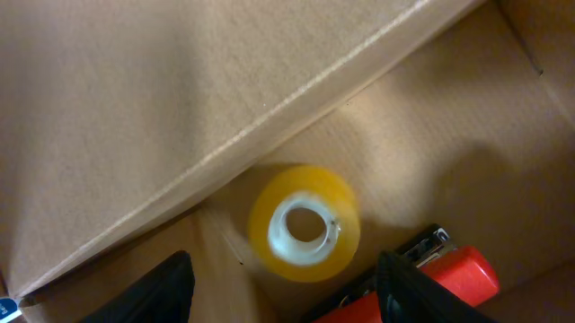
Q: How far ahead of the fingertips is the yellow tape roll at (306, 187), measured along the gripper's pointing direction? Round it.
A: 6 cm
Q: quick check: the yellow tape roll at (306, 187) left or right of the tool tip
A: right
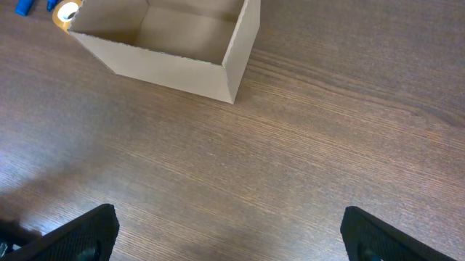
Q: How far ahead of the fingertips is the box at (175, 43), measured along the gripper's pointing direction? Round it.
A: 32 cm
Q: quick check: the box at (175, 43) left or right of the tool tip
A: left
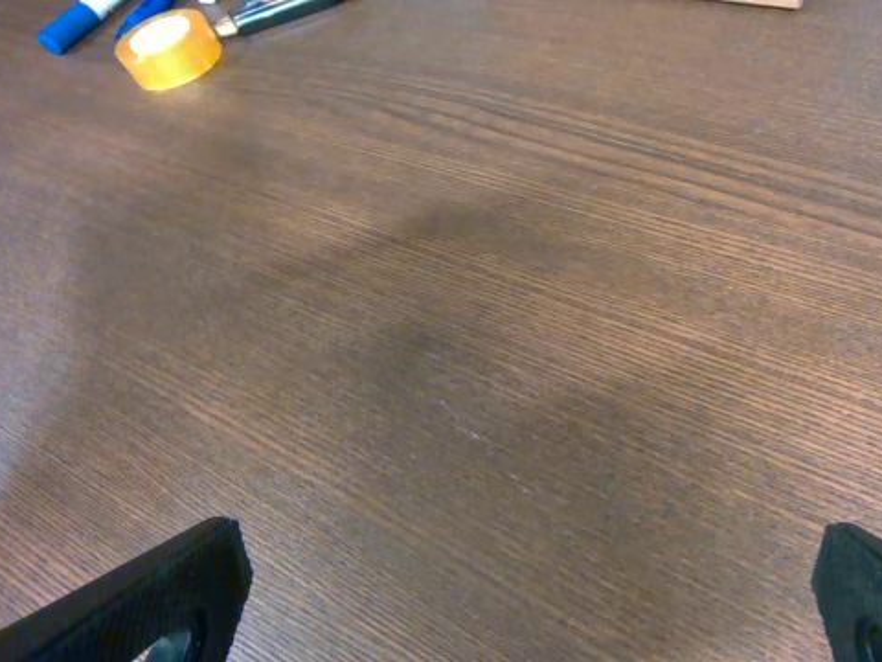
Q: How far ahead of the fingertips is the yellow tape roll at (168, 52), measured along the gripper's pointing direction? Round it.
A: 31 cm
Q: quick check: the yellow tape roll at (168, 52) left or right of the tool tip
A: left
